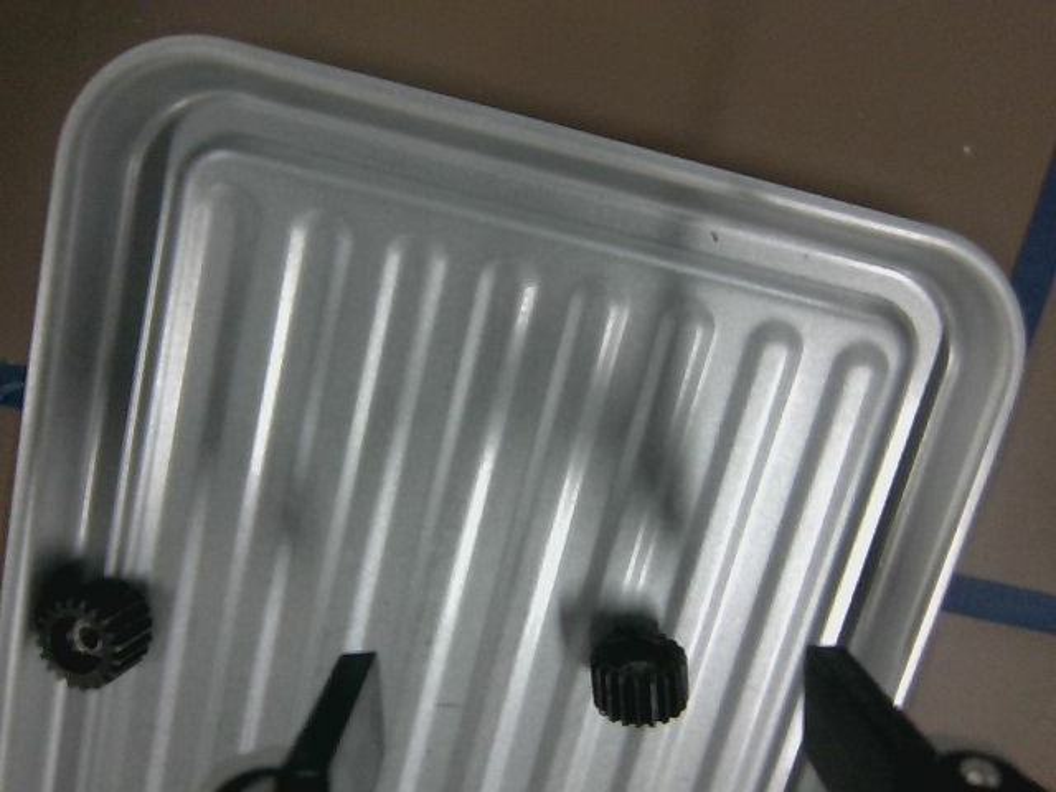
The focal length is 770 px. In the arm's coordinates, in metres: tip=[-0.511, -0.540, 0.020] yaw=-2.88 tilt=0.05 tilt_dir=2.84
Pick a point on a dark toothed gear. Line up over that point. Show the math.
Dark toothed gear: pixel (93, 626)
Going straight down, the gripper lands at: (577, 627)
Error right in the image: about -0.105 m
Error up in the image: about 0.010 m
Image right, in the arm's axes = (cos(yaw), sin(yaw)) = (cos(-2.88), sin(-2.88)) = (-0.966, -0.259)
Image up, in the arm's axes = (-sin(yaw), cos(yaw)) = (0.259, -0.966)
Move = error right * image right + error up * image up = -0.105 * (-0.966, -0.259) + 0.010 * (0.259, -0.966) = (0.104, 0.018) m
New position = tip + move = (-0.511, -0.540) + (0.104, 0.018) = (-0.407, -0.522) m
Distance to move = sqrt(0.104^2 + 0.018^2) = 0.106 m
Lined up to begin with (within 0.02 m)? 0.106 >= 0.02, so no
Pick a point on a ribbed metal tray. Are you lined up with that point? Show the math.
Ribbed metal tray: pixel (438, 383)
Going straight down, the gripper lands at: (577, 627)
Error right in the image: about -0.031 m
Error up in the image: about 0.059 m
Image right, in the arm's axes = (cos(yaw), sin(yaw)) = (cos(-2.88), sin(-2.88)) = (-0.966, -0.259)
Image up, in the arm's axes = (-sin(yaw), cos(yaw)) = (0.259, -0.966)
Move = error right * image right + error up * image up = -0.031 * (-0.966, -0.259) + 0.059 * (0.259, -0.966) = (0.045, -0.049) m
New position = tip + move = (-0.511, -0.540) + (0.045, -0.049) = (-0.466, -0.589) m
Distance to move = sqrt(0.045^2 + (-0.049)^2) = 0.067 m
Lined up (within 0.02 m)? 0.067 >= 0.02, so no
